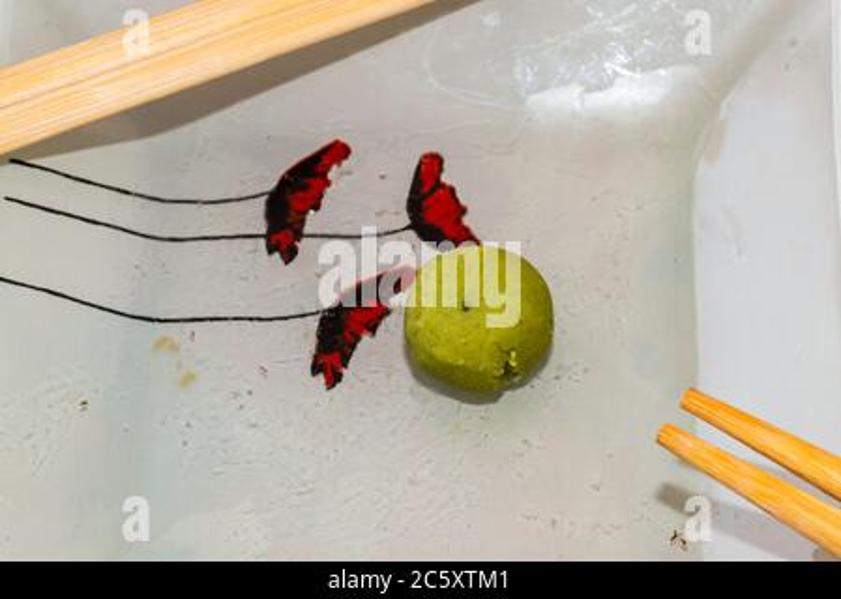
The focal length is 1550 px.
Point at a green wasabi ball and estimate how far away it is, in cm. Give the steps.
Position in the image: (480, 319)
Edge pixels: (407, 315), (553, 324)
Apparent size = sqrt((553 - 407)^2 + (324 - 315)^2) = 146 px
Physical size ≈ 2.5 cm
Depth = focal length * physical size / apparent size = 1550 * 2.5 / 146 = 26.5 cm
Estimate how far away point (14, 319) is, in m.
0.259
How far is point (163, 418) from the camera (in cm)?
28.0
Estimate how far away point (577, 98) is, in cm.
29.6
